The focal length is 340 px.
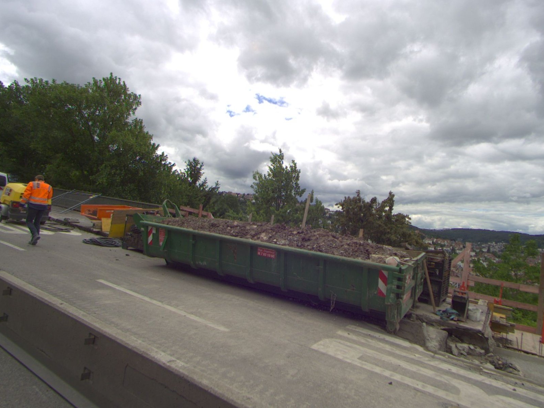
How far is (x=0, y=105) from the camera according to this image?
48.2 m

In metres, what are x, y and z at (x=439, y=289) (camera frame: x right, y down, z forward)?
(3.45, 1.69, 6.67)

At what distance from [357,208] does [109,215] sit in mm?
11164

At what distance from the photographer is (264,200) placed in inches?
803

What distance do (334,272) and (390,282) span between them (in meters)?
0.89

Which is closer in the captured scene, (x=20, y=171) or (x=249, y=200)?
(x=249, y=200)

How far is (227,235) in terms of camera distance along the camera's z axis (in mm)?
6995

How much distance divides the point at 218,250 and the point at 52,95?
22.0m

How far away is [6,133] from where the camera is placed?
1881 inches

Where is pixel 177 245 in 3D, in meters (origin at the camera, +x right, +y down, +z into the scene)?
(-2.03, 0.86, 7.37)

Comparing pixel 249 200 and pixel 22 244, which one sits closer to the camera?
pixel 22 244

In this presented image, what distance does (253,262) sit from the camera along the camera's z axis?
6317mm

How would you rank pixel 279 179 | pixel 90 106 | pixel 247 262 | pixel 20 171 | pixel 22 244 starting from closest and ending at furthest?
pixel 247 262, pixel 22 244, pixel 279 179, pixel 90 106, pixel 20 171

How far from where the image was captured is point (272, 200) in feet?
70.5

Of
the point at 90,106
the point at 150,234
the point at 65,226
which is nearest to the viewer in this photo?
the point at 150,234

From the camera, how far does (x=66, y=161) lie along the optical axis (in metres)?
26.1

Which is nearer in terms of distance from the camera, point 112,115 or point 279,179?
point 279,179

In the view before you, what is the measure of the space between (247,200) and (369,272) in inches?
663

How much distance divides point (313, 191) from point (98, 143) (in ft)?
60.0

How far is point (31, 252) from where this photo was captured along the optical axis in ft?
25.8

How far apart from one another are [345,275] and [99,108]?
78.9ft

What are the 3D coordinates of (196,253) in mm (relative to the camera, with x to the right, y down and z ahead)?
(-1561, 992, 7096)

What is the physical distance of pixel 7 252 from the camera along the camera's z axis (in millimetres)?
7456
